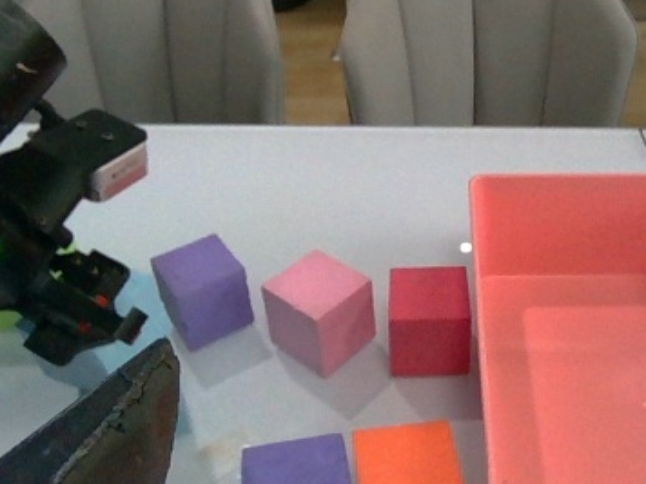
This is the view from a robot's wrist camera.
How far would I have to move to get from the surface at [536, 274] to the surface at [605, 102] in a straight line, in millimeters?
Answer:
about 497mm
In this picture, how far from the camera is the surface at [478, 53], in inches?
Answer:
about 42.7in
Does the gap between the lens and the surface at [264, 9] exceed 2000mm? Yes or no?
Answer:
no
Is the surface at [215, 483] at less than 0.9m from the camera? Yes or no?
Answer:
yes
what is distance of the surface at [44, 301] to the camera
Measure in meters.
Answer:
about 0.417m
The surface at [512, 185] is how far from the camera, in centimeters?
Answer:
about 58.8cm
